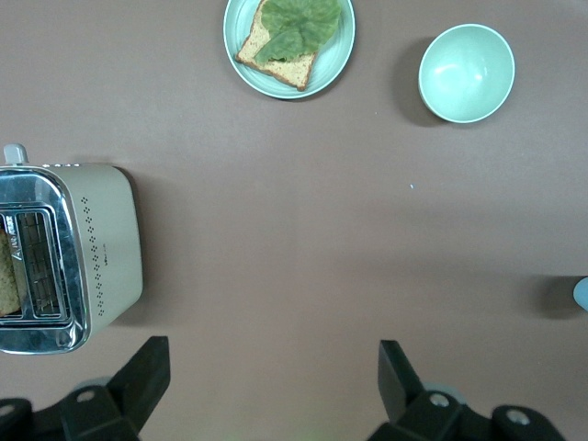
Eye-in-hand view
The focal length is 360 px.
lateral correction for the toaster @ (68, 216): left
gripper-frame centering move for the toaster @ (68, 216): left 28 cm, up 5 cm
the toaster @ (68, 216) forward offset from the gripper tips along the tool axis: 29 cm
